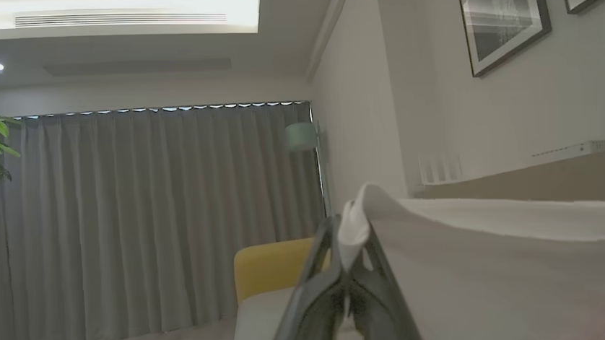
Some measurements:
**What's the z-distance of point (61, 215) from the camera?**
3.28 meters

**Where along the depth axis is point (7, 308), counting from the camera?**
3.06 meters

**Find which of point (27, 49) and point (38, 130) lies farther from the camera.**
point (38, 130)

